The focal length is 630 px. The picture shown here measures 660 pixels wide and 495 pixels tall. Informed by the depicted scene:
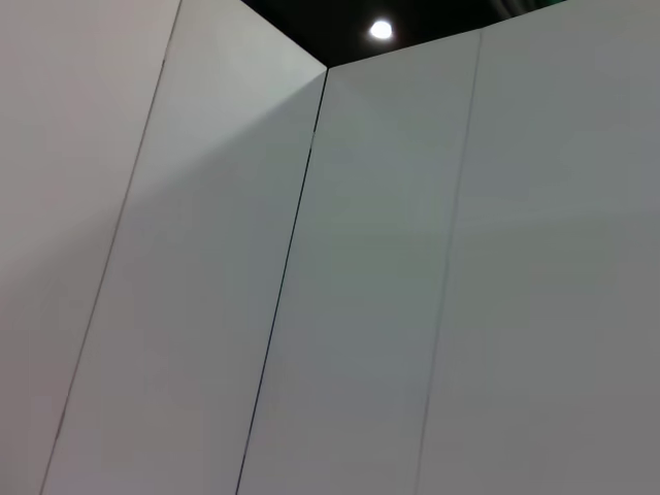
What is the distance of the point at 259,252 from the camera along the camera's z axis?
1238 mm

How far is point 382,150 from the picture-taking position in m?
1.238

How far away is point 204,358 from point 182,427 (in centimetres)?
12.3

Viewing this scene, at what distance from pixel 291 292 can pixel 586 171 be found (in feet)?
1.925

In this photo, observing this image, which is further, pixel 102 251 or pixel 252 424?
pixel 252 424

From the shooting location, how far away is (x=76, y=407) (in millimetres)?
967

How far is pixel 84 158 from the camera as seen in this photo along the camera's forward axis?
0.986 meters

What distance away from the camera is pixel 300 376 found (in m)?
1.182

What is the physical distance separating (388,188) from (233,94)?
13.63 inches

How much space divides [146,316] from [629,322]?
2.419ft

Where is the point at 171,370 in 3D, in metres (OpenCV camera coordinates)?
(-0.261, 0.207, 1.089)

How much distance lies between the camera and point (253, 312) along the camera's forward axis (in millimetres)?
1222

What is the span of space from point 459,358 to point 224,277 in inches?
17.82

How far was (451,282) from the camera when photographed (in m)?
1.056

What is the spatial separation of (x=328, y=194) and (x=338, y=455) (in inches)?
20.04

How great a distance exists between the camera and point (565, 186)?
3.230ft

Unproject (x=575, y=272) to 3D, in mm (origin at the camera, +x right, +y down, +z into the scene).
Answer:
(371, 32, 930)

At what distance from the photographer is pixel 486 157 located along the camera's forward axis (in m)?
1.090

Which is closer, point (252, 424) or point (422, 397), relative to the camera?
point (422, 397)

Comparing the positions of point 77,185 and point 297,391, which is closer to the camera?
point 77,185

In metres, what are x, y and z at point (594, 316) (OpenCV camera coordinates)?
(0.383, 0.092, 0.894)
